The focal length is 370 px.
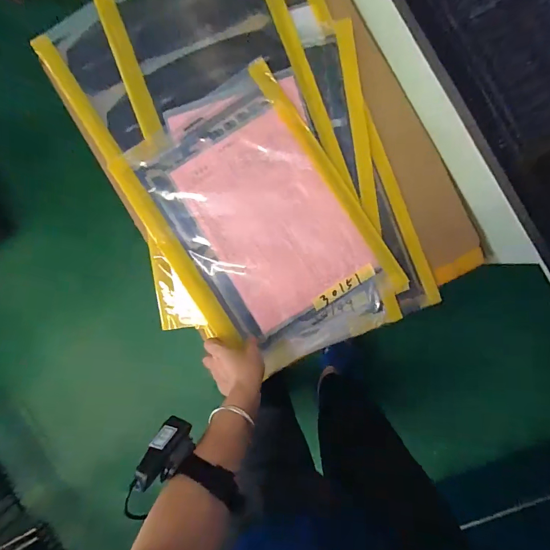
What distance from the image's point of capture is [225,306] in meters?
0.583

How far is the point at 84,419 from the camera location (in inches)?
52.62

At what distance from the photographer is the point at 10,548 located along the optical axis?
3.365 ft

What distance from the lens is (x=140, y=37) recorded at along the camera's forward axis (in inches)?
23.07

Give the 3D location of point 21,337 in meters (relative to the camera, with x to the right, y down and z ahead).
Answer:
(-0.914, 0.225, 1.322)

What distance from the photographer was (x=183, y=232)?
591 mm

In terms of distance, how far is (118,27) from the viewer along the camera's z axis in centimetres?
58.1

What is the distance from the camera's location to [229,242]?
23.15 inches

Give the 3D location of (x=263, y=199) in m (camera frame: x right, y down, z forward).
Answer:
(-0.019, -0.120, 0.587)

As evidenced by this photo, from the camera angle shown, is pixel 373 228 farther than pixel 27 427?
No

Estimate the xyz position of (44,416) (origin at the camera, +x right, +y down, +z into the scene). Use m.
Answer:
(-0.816, 0.499, 1.296)

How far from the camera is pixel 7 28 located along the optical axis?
3.674 ft

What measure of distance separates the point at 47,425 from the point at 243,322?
1.133m

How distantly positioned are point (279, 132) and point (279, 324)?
0.303m

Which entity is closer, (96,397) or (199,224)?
(199,224)

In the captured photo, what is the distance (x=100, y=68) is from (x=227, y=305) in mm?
451

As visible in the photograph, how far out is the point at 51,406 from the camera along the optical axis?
4.285 ft

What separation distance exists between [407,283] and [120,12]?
62.6 cm

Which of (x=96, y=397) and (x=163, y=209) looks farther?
(x=96, y=397)

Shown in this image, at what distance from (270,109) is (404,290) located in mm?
356

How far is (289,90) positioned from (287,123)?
0.051 meters
